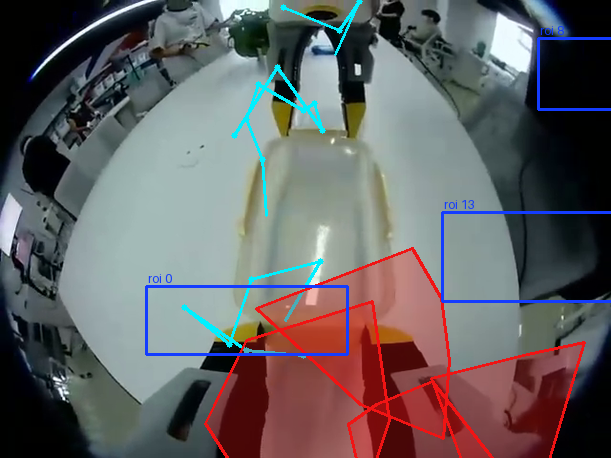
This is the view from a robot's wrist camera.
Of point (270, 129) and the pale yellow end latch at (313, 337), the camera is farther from point (270, 129).
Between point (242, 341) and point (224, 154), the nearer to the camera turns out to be point (242, 341).
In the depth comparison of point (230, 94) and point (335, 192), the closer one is point (335, 192).
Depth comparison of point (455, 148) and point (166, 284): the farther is point (455, 148).
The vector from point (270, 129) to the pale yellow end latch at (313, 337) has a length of 14.5 inches.
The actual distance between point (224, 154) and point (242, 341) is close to 13.5 inches.
